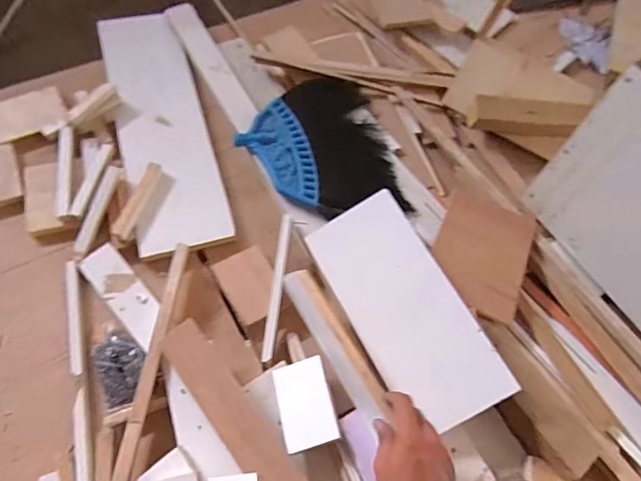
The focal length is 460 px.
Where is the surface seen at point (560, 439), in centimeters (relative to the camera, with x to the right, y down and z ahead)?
(30.9, 25.7, 59.8)

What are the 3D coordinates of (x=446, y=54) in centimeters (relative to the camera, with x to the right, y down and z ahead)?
(25.1, -37.1, 92.1)

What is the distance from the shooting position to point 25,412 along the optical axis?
59.0cm

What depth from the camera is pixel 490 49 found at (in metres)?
0.933

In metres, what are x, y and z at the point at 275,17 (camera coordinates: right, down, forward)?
(-0.096, -0.472, 0.972)

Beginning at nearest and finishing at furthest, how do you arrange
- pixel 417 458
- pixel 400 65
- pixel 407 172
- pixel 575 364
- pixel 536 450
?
pixel 417 458 < pixel 536 450 < pixel 575 364 < pixel 407 172 < pixel 400 65

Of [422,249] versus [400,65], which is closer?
[422,249]

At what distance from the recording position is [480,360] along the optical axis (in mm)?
596

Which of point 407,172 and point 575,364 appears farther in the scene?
point 407,172

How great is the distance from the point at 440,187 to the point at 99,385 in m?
0.612

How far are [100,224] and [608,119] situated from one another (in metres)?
0.729

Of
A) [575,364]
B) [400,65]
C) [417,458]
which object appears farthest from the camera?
[400,65]

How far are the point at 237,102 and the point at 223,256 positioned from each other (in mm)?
287

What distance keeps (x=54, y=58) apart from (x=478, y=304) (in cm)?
183.6

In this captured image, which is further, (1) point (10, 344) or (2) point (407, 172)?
(2) point (407, 172)

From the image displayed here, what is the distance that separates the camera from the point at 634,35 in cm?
99.7

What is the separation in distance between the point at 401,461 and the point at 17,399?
49.4 cm

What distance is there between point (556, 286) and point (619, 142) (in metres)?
0.236

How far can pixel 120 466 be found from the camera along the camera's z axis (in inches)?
21.63

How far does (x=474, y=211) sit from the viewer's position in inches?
29.45

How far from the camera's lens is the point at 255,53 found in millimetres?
886

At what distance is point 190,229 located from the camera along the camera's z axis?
72.0 cm

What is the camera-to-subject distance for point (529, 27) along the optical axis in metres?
0.985
